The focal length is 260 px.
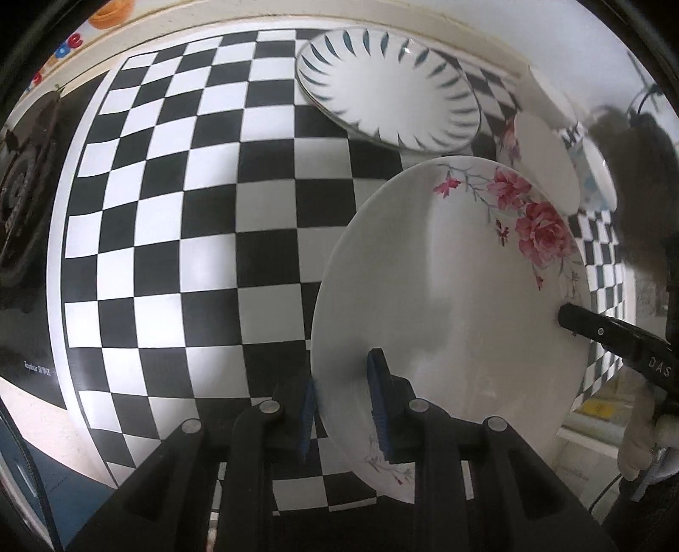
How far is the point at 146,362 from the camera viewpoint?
164mm

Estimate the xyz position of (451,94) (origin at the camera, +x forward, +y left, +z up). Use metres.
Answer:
(0.214, -0.122, 0.212)

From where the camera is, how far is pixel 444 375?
0.564ft

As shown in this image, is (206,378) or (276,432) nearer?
(276,432)

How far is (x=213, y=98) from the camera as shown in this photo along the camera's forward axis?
0.668 ft

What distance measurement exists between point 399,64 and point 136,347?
1.222ft

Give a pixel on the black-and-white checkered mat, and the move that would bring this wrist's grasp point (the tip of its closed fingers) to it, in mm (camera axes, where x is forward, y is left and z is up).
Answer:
(191, 221), offset (58, 124, 89)

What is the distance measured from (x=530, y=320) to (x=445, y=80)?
26.9 cm

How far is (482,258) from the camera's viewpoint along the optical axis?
0.174 metres

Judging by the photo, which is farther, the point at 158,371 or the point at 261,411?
the point at 158,371

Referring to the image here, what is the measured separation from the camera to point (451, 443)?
0.062 metres

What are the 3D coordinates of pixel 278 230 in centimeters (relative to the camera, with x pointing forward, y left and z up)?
(20.6, 5.1, 4.5)

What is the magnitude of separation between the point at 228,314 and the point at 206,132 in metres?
0.177

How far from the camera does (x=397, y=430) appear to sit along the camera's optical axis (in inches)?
2.92

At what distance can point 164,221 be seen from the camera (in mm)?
181

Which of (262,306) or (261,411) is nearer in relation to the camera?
(261,411)

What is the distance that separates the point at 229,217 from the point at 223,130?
9.7cm

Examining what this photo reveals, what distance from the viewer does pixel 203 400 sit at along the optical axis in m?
0.174
